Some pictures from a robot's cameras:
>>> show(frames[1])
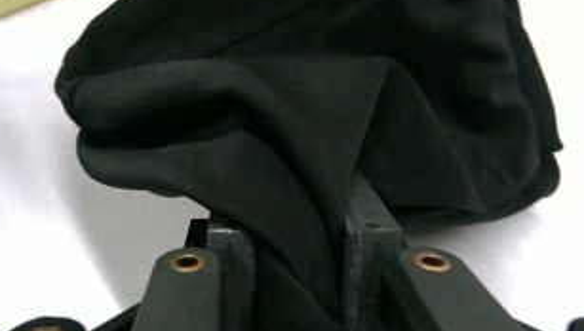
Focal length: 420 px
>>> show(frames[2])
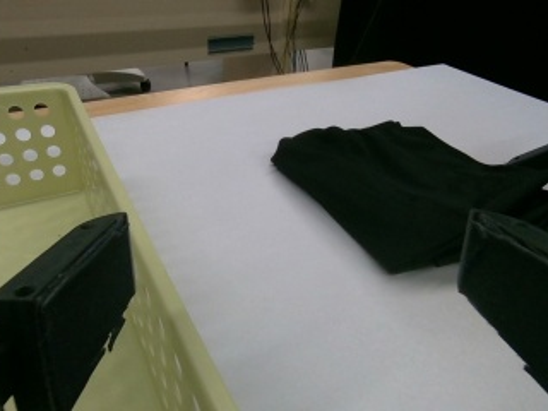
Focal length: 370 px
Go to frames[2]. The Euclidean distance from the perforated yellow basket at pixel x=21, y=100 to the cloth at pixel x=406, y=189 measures 285 millimeters.
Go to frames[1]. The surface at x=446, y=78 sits 142 millimeters from the camera.
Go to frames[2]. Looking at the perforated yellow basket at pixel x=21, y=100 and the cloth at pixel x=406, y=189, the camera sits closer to the perforated yellow basket.
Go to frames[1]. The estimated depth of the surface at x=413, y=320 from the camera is 63 millimeters.
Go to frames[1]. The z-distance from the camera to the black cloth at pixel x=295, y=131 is 86 millimeters.
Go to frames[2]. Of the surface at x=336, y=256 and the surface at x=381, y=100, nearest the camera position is the surface at x=336, y=256.
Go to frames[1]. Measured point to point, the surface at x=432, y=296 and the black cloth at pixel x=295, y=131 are 40 millimeters apart.
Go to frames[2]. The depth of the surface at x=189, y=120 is 402 millimeters.
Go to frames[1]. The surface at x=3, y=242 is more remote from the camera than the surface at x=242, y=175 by 99 millimeters.
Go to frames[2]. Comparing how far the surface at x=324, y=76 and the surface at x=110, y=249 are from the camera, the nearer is the surface at x=110, y=249.
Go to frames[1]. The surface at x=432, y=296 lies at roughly 63 millimeters from the camera.
